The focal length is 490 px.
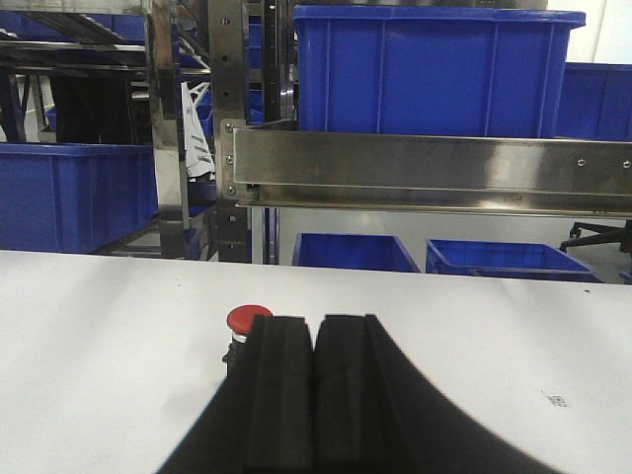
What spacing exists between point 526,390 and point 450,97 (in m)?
0.364

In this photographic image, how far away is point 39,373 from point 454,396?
0.359m

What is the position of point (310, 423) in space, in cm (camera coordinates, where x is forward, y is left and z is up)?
(7.9, 0.1, -3.2)

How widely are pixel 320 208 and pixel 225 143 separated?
0.187 metres

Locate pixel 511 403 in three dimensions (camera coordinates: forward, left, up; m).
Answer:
(0.412, -0.162, -0.151)

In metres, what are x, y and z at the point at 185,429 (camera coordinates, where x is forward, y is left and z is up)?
(0.375, 0.102, -0.158)

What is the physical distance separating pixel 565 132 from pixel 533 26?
1.971 ft

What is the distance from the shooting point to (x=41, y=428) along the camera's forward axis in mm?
371

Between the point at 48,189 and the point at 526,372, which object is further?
the point at 48,189

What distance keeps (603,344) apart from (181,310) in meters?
0.440

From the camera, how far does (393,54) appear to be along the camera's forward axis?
0.610 metres

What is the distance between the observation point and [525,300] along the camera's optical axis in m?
0.581

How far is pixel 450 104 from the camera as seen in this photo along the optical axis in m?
0.626

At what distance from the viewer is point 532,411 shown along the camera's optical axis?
0.404 metres

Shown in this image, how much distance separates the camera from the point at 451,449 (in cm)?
6.8

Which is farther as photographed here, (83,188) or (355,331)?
(83,188)

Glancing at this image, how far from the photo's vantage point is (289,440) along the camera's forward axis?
0.073 m

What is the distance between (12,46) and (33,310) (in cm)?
73.9

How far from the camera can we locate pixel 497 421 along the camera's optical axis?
39.2cm

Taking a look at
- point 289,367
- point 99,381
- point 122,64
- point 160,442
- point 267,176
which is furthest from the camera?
point 122,64

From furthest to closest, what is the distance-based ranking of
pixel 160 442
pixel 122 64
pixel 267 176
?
pixel 122 64 > pixel 267 176 > pixel 160 442

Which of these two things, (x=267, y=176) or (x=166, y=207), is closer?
(x=267, y=176)

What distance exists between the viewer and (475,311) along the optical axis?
55.3 centimetres
